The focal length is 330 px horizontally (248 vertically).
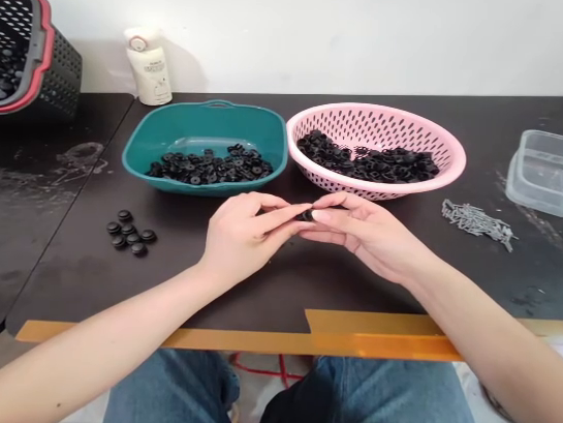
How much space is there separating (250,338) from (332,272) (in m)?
0.137

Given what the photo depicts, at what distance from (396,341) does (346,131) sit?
15.24 inches

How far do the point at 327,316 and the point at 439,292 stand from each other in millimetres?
109

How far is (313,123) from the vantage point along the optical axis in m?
0.518

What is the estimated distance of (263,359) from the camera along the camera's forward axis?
1.050m

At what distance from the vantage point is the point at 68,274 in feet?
1.188

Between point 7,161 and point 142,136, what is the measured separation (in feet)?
0.834

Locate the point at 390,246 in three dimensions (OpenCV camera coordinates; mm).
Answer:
(96, 38, 335)

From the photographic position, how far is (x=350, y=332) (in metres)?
0.371

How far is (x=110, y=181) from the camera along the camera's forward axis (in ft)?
1.505

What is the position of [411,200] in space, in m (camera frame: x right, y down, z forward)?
(0.181, -0.028, 0.512)

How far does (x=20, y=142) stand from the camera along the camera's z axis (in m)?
0.489

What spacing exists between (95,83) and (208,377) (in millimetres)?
710

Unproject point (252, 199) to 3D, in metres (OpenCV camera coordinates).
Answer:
(-0.030, -0.017, 0.321)

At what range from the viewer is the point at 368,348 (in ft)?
1.200

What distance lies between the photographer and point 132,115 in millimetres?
568

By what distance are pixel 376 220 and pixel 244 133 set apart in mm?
338

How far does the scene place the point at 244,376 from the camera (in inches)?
39.81
